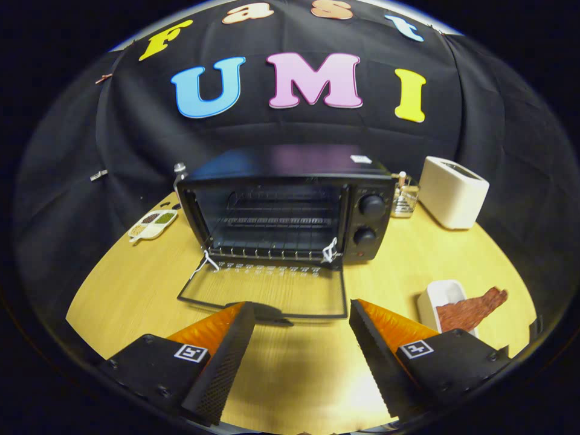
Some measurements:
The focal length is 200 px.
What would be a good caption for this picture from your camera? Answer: A two-fingered gripper faces an open black toaster oven on a wooden table, in front of a black backdrop with colourful letters.
Looking at this photo, what's the depth of the white toaster at column 453, row 192? Answer in a sentence. Answer: Relative to the camera, the white toaster at column 453, row 192 sits at a depth of 36.5 cm.
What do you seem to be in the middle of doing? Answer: I seem to be working with the toaster oven, perhaps opening or closing its door or about to put something in, though my gripper isn't clearly holding anything.
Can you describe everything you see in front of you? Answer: A black toaster oven with its door open stands on a light wooden table, between the two fingers of my gripper. Around it are a white appliance that looks like a toaster, a white container with something reddish-brown in it, and a pale tray with coloured sections. Behind the table hangs a black cloth with colourful letters reading "Fast UMI".
Is the surface at column 418, row 228 more distant from the camera than 30 cm? Answer: yes
Quick one: depth of the small white dish at column 441, row 296? Answer in a sentence. Answer: The depth of the small white dish at column 441, row 296 is 22.8 cm.
From where the camera stands, is the surface at column 335, row 84 or the surface at column 202, row 178 closer? Answer in a sentence. Answer: Measured from the camera, the closer of the surface at column 335, row 84 and the surface at column 202, row 178 is the surface at column 202, row 178.
